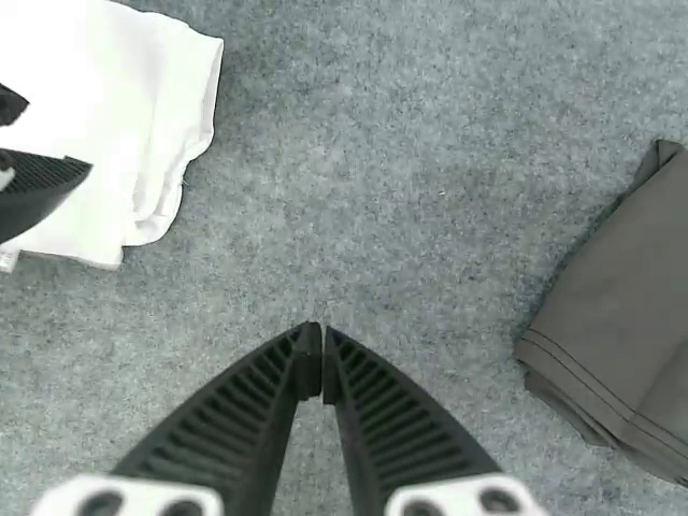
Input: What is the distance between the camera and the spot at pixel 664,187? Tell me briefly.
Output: Approximately 289 millimetres.
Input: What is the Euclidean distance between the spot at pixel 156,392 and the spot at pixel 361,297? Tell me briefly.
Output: About 128 millimetres apart.
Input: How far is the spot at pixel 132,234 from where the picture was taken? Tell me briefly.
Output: Around 260 millimetres.
